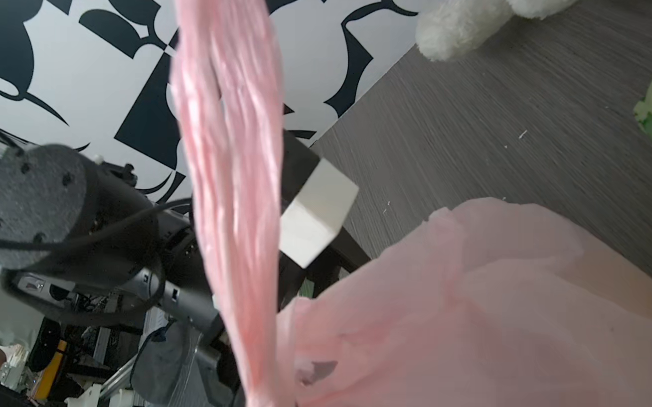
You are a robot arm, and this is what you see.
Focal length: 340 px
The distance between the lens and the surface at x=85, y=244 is 13.4 cm.
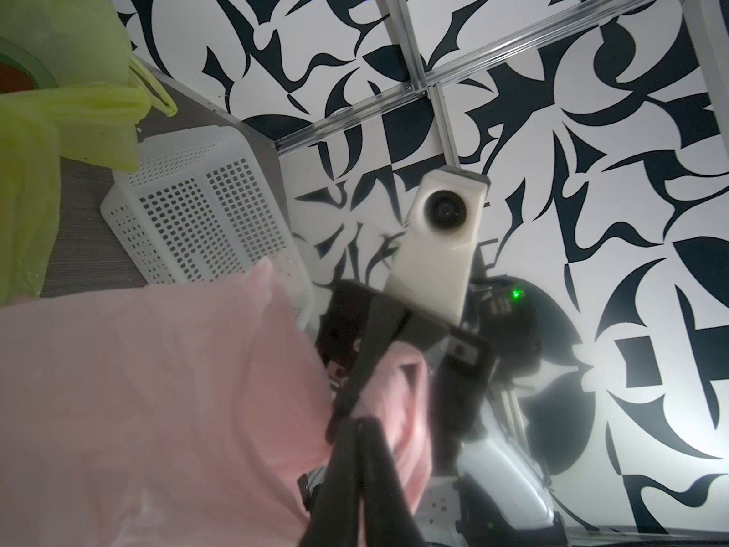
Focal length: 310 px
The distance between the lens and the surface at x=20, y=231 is 22.2 cm.
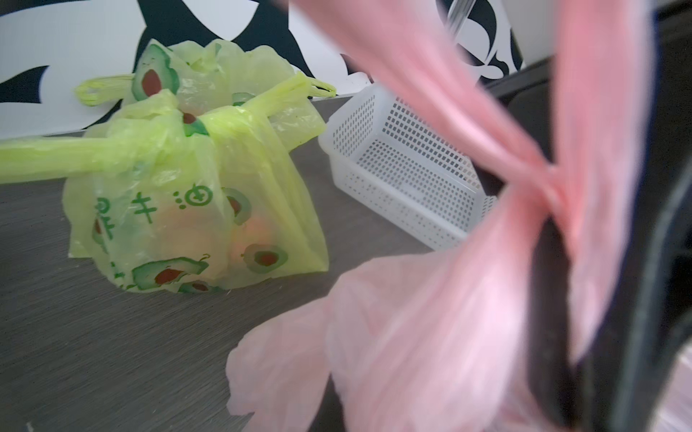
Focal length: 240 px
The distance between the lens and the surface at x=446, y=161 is 53.2 cm.
